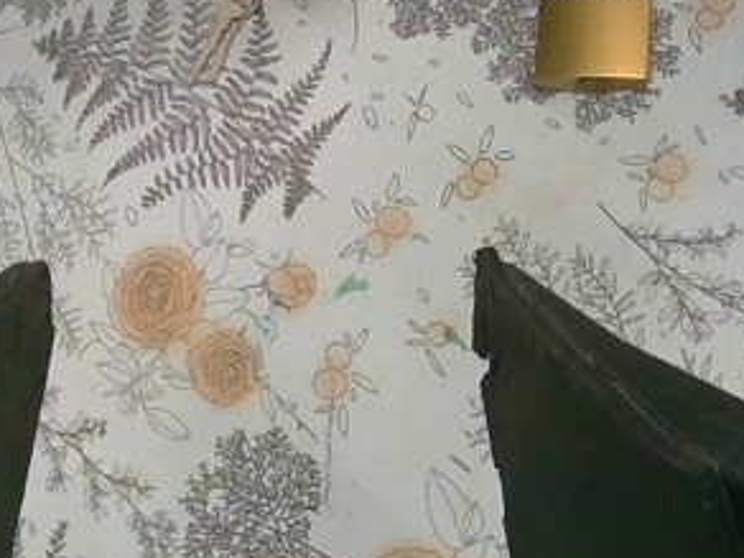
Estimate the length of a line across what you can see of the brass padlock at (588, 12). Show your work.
Physical size ~ 3.6 cm
Edges: (538, 12), (651, 12)
Size in pixels = 651 - 538 = 113 px
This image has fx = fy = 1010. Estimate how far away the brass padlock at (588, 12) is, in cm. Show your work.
Distance from the camera = focal length * physical size / size in pixels = 1010 * 3.6 / 113 = 32.2 cm
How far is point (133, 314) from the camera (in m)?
0.392
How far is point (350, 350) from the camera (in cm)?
35.1
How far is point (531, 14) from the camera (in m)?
0.357
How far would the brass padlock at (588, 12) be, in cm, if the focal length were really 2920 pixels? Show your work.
Distance from the camera = focal length * physical size / size in pixels = 2920 * 3.6 / 113 = 93.0 cm
